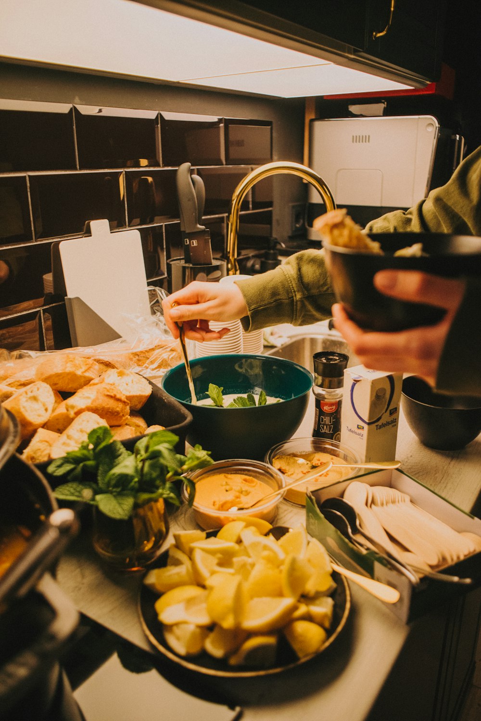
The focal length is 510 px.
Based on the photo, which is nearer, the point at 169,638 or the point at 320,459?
the point at 169,638

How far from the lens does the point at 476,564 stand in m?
0.68

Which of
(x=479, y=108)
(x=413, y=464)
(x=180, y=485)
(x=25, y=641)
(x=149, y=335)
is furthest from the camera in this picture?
(x=479, y=108)

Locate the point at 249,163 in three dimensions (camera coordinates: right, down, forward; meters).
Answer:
(0.04, -0.84, 2.17)

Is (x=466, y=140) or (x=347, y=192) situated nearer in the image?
(x=347, y=192)

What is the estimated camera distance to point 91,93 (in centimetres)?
151

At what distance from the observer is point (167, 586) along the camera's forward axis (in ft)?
2.18

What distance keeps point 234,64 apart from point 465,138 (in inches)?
82.7

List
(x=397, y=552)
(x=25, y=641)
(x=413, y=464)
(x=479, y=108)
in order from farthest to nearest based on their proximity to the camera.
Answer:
(x=479, y=108) > (x=413, y=464) > (x=397, y=552) > (x=25, y=641)

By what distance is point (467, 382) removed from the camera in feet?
2.04

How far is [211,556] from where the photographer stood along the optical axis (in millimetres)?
688

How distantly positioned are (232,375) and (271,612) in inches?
26.8

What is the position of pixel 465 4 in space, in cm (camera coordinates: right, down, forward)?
(119, -189, 270)

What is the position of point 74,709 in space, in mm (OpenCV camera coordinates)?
(-171, 360, 525)

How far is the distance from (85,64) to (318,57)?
25.0 inches

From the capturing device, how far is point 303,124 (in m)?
2.49

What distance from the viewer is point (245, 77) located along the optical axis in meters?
1.53

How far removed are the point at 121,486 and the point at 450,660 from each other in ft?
2.62

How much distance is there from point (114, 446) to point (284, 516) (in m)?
0.34

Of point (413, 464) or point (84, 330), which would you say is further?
point (84, 330)

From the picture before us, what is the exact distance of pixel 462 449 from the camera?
1122 mm

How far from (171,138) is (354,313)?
1.44 m

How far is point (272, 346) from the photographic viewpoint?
178cm
